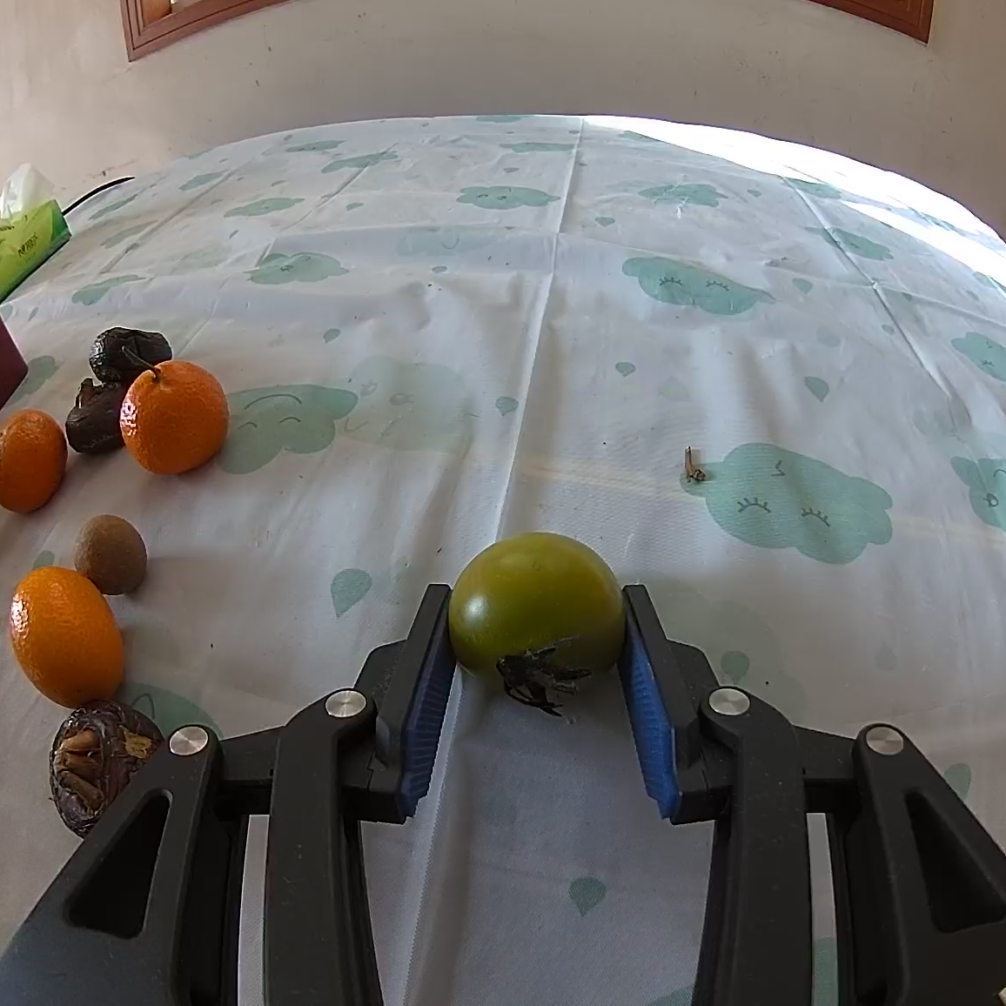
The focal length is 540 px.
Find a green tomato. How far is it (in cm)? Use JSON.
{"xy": [531, 591], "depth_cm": 9.7}
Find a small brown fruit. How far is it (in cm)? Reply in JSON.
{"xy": [110, 556], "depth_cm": 11.5}
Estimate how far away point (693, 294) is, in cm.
22.6
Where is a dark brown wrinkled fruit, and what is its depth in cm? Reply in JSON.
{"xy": [91, 426], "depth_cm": 15.3}
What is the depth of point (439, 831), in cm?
9.2
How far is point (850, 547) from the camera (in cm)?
13.8
